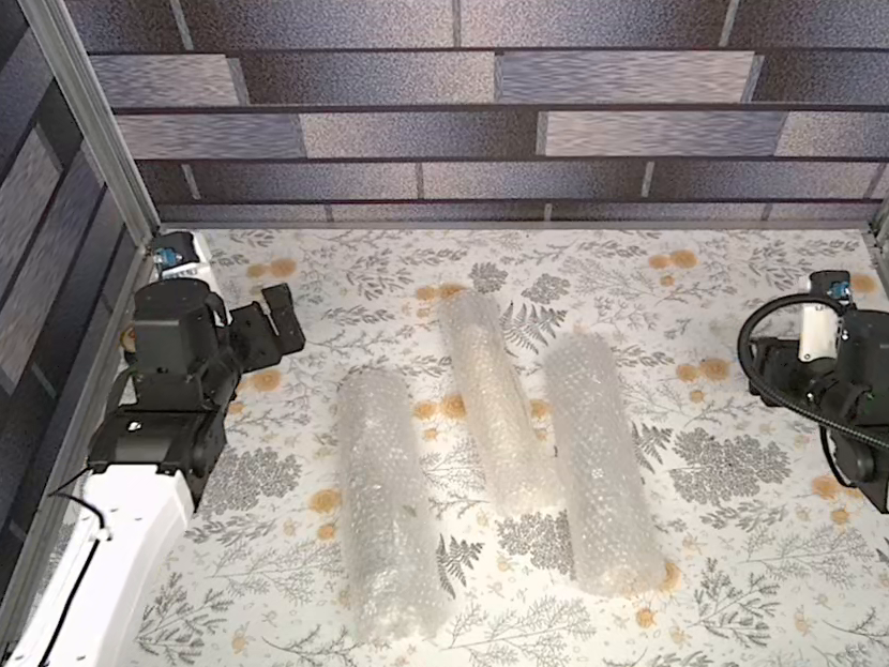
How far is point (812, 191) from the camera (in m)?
1.240
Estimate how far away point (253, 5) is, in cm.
98.6
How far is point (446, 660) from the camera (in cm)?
83.3
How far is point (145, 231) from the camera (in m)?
1.246
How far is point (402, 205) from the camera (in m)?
1.257
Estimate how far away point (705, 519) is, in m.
0.933
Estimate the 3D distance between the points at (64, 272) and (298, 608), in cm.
55.5
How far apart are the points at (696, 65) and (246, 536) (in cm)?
84.3
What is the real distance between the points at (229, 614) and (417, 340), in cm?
41.9
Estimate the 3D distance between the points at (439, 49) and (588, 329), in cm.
43.8
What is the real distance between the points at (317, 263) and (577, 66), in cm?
48.1
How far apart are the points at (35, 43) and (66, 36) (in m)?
0.040
